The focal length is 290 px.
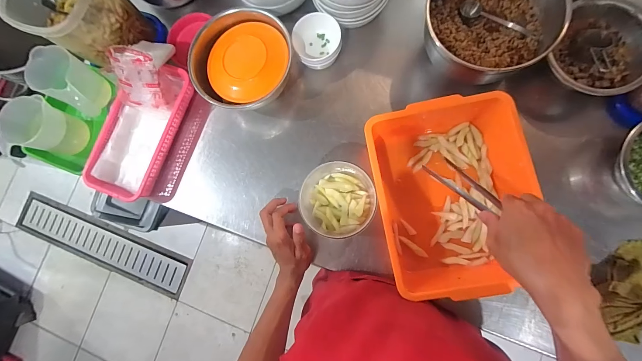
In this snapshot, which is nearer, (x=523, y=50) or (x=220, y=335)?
(x=523, y=50)

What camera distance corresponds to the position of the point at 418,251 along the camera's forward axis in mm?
530

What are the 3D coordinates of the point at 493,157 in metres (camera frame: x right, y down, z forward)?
(0.307, -0.041, 0.517)

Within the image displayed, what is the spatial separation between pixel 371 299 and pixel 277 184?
0.290 m

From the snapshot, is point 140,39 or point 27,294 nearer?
point 140,39

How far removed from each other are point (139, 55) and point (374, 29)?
1.484 feet

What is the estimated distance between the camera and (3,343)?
1363 millimetres

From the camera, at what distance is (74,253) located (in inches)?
59.34

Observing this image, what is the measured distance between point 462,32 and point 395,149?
0.224 m

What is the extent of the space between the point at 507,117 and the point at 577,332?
31.6cm

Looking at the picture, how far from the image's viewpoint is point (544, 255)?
28.3cm

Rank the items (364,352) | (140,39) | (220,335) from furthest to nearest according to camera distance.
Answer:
(220,335), (140,39), (364,352)

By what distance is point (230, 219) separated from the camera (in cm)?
58.8

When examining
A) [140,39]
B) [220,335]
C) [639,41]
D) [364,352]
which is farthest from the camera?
[220,335]

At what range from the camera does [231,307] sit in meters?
1.367

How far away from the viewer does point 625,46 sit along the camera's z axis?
501mm

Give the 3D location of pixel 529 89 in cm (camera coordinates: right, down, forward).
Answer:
(42.0, -18.4, 58.7)

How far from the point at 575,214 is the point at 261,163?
587 millimetres

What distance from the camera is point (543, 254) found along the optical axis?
0.930 feet

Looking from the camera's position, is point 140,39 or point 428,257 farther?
point 140,39

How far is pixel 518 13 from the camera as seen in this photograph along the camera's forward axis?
51.3 centimetres

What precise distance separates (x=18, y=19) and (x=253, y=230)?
0.546 metres

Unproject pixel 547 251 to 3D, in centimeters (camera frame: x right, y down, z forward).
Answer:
(22.0, 6.9, 28.4)
